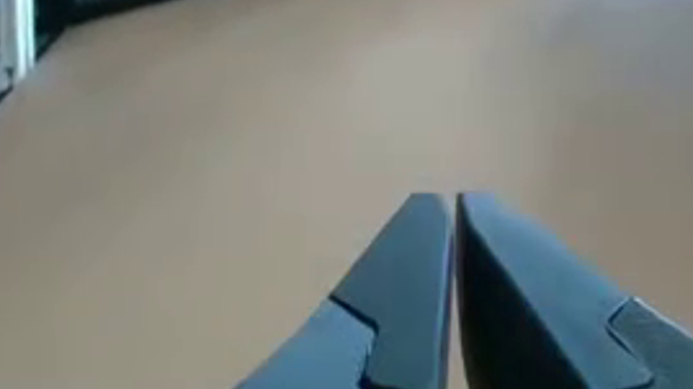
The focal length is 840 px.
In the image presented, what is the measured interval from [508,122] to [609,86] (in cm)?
5.7

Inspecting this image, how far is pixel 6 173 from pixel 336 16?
0.844 feet

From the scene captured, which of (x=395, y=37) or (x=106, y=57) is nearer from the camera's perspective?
(x=395, y=37)

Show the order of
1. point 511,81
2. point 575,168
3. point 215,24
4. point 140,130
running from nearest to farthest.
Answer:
point 575,168 → point 511,81 → point 140,130 → point 215,24

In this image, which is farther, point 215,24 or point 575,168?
point 215,24

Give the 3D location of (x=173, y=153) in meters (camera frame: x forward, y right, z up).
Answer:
(0.531, -0.107, 0.027)

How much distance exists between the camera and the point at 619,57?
0.451 meters

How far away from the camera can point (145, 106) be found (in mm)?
605

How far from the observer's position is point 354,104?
19.98 inches

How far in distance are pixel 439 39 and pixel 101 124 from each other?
0.807ft

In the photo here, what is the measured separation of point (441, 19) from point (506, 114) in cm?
14.7

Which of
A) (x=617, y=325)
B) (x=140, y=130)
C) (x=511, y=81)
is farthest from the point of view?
(x=140, y=130)

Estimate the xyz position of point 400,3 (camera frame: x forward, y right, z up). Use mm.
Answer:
(611, 40, 141)

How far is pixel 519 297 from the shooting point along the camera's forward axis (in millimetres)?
77

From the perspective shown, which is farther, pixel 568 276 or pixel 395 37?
pixel 395 37

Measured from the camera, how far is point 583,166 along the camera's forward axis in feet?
1.257

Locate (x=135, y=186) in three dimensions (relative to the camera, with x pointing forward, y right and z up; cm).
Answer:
(50.8, -12.4, 0.6)

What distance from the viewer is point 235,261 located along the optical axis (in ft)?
1.356

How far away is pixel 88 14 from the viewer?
0.800 m

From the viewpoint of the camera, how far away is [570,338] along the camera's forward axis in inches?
2.72

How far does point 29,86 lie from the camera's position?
72.1 cm

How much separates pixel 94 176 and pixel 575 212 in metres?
0.314

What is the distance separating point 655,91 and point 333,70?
219 mm
